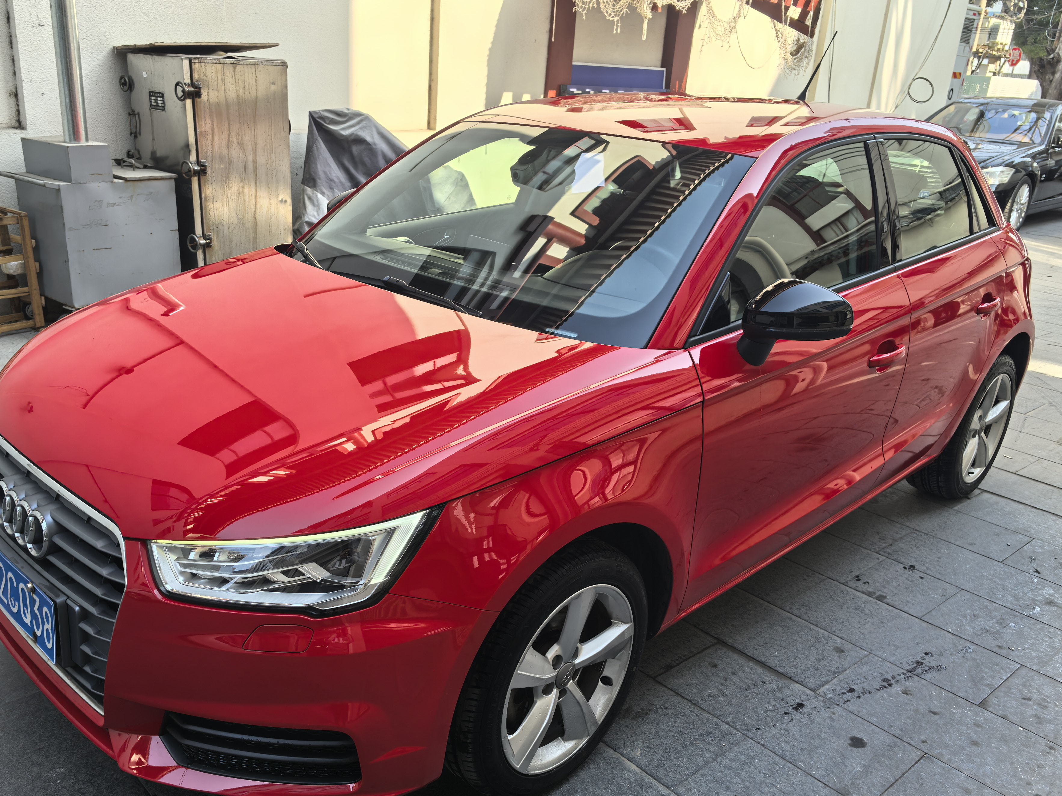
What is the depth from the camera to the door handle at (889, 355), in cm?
261.1
